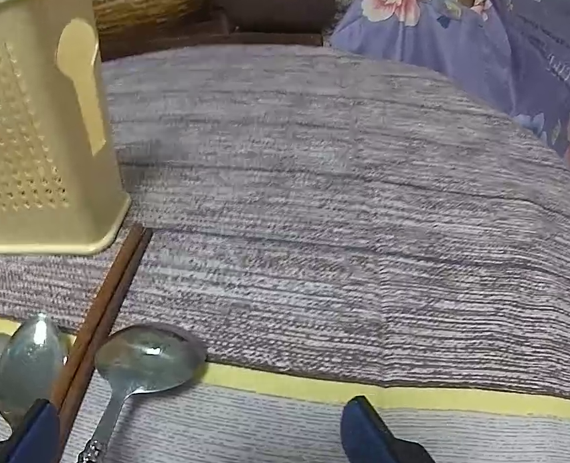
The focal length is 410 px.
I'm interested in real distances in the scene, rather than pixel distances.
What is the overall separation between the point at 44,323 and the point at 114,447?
2.79 inches

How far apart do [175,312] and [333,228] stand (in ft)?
0.347

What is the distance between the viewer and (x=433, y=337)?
0.183 m

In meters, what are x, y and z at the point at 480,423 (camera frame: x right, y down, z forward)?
(0.087, 0.075, 0.147)

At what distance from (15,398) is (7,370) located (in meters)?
0.015

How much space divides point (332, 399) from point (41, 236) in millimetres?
188

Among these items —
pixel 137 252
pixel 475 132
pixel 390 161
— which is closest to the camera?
pixel 137 252

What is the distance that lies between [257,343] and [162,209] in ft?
0.394

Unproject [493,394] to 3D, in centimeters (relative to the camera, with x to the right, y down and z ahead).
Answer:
(9.7, 6.7, 15.7)

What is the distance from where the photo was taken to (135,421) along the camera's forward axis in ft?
0.472

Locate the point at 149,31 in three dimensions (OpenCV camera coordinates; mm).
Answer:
(-254, -423, 747)

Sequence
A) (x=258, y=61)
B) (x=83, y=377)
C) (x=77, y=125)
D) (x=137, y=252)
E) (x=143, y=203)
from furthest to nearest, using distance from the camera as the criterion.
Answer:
(x=258, y=61) → (x=143, y=203) → (x=137, y=252) → (x=77, y=125) → (x=83, y=377)

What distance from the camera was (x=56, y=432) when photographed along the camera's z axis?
0.087 metres

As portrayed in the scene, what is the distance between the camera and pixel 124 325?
183 mm

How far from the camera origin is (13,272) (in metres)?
0.207

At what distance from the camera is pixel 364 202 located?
0.266 meters

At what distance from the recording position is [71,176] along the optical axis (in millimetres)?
191

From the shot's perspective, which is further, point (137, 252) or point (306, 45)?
point (306, 45)

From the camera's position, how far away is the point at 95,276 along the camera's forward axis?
20.7 centimetres

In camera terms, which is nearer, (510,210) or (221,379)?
(221,379)

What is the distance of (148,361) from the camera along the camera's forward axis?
15.3cm

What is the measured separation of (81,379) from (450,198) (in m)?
0.255

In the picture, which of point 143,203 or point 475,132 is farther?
point 475,132
